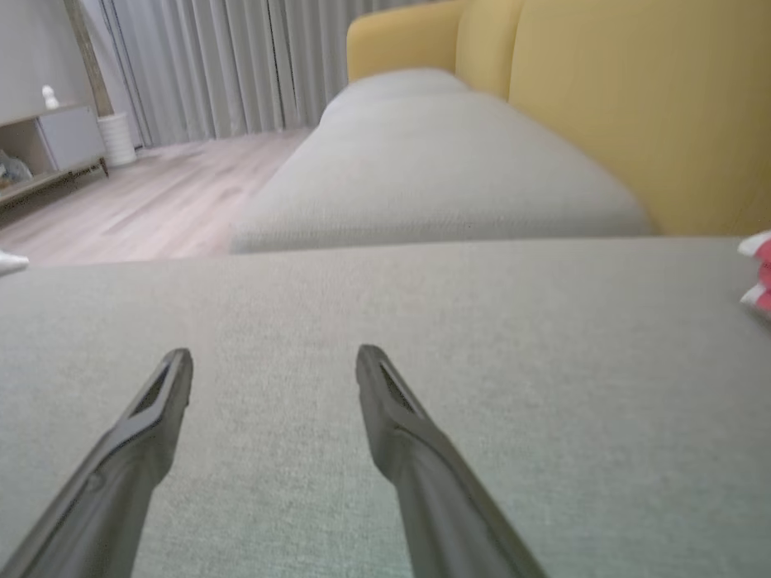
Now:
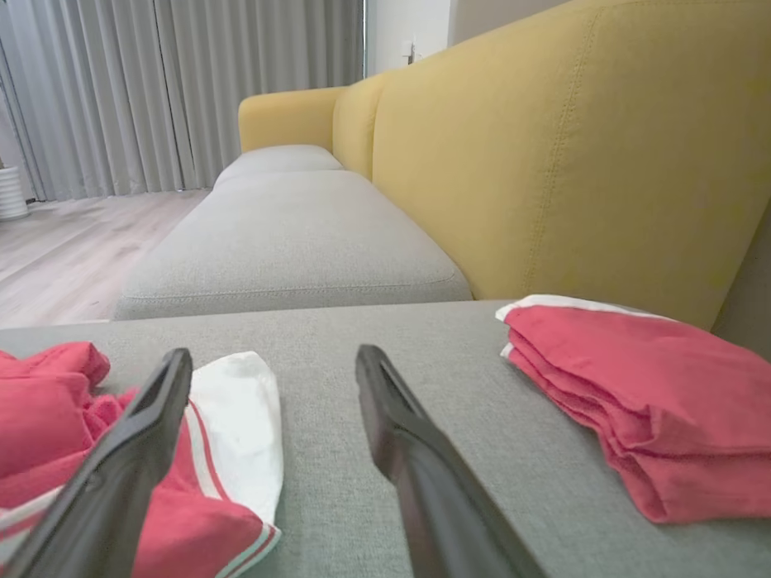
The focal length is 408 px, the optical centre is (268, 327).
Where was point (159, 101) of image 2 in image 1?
[261, 32]
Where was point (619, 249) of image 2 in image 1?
out of view
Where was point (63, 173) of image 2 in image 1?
[167, 117]
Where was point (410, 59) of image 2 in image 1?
out of view
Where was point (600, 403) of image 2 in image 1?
out of view
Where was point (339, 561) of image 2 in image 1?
[556, 539]
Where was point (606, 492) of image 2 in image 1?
out of view
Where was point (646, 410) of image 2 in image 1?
out of view
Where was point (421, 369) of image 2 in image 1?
[630, 313]
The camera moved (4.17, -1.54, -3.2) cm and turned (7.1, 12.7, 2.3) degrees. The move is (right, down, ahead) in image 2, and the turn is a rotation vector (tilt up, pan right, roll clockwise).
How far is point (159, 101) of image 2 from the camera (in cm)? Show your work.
In image 1: (261, 32)
Lens distortion: small
Without the rotation = (261, 32) rotated by (-7.1, -12.7, -2.3) degrees = (162, 98)
Shift in x = 162 - 159 = 3 px, too small to triangulate
Depth ~ 334.8 cm
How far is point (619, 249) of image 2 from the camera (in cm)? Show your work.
In image 1: out of view, so can't triangulate
Depth ~ 49.1 cm
